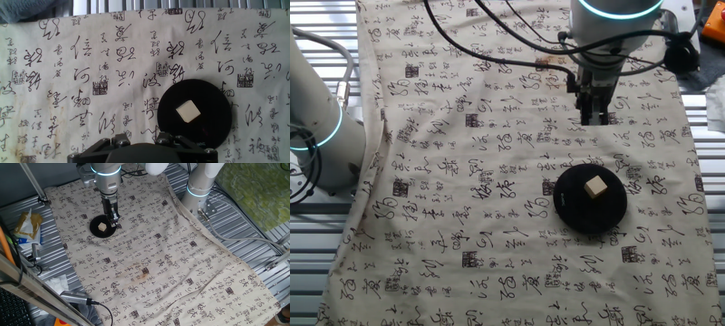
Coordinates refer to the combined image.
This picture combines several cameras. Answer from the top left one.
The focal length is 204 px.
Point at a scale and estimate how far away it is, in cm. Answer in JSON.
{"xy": [212, 127], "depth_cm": 40.8}
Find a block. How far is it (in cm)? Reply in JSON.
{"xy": [187, 111], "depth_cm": 38.3}
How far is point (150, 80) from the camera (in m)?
0.43
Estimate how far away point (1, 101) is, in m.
0.43
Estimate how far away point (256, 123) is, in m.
0.42
